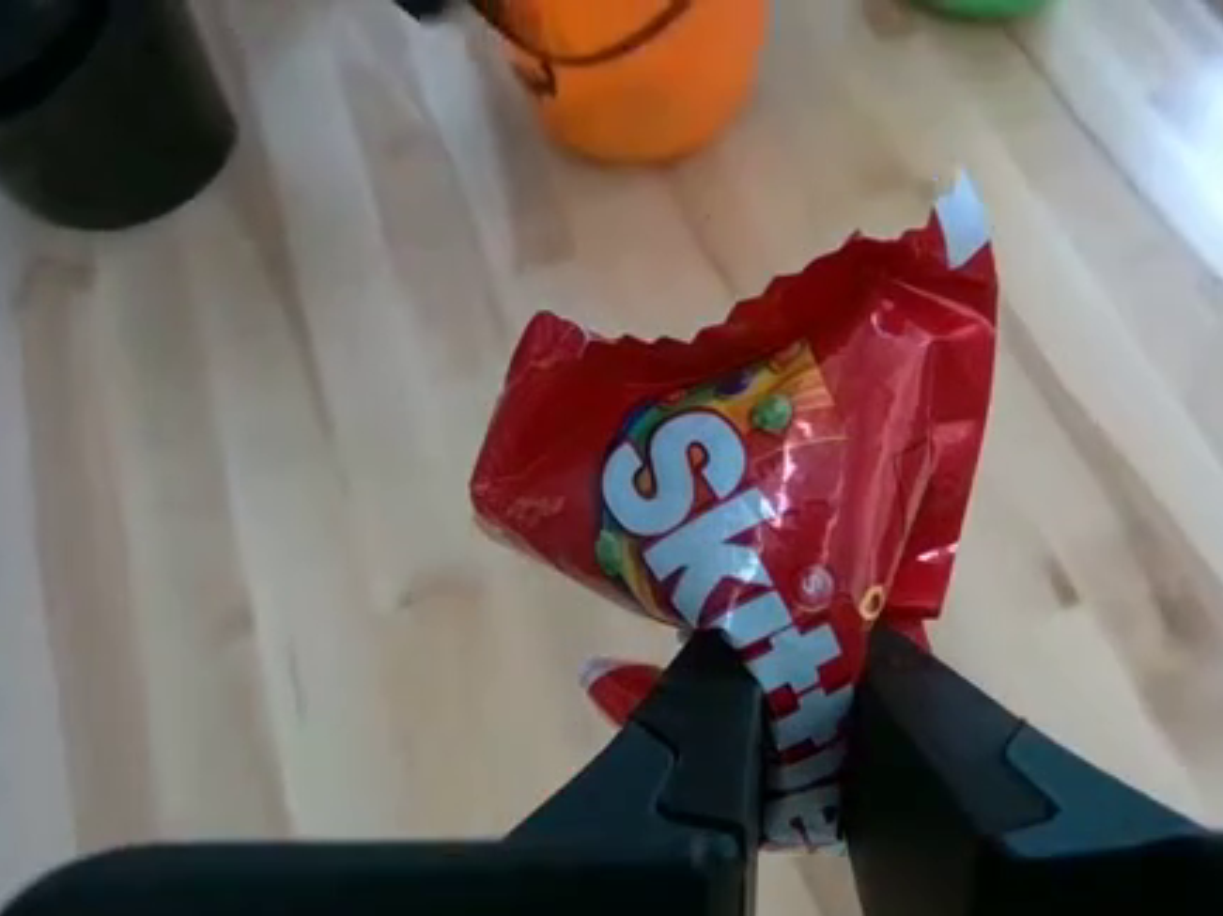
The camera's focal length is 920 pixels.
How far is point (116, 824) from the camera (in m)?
0.327
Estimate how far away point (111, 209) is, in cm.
43.2
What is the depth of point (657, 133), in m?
0.437
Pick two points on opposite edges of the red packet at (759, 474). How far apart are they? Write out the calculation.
True size ≈ 4.9 cm
Opposite edges: (505, 387), (953, 541)
Size in the image = sqrt((953 - 505)^2 + (541 - 387)^2) = 474 px
